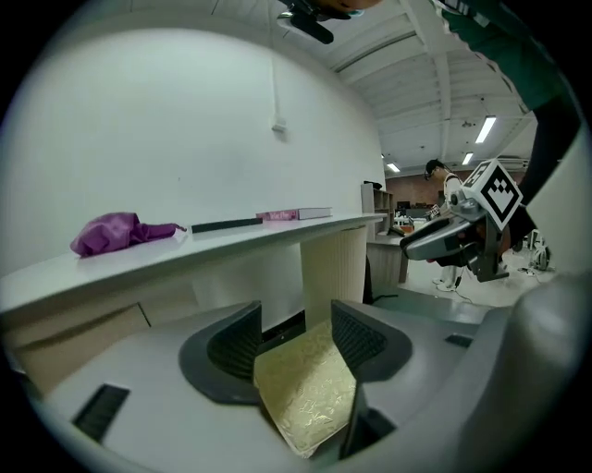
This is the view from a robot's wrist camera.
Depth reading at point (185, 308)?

roughly 48.8 centimetres

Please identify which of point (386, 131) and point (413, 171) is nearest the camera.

point (386, 131)

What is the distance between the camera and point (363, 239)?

roughly 49.1 centimetres

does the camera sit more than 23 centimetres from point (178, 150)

yes

